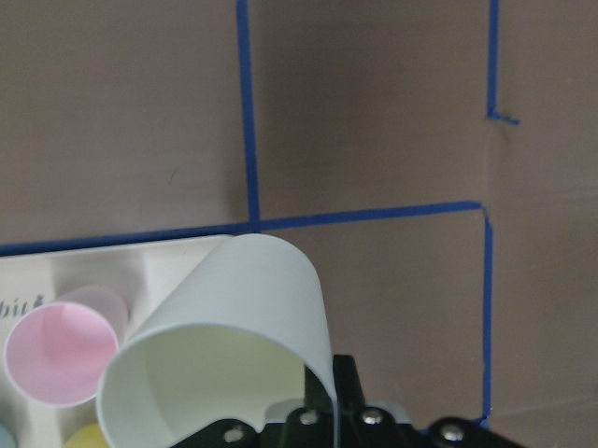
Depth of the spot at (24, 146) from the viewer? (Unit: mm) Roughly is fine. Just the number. 363
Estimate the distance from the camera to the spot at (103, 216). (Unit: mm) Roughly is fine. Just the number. 382
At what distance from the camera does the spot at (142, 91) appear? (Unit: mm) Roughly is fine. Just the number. 373
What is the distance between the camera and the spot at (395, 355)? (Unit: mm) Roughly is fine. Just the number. 451
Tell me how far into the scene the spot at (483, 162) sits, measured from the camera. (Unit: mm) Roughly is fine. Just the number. 438
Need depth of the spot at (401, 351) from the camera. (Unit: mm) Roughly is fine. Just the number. 451
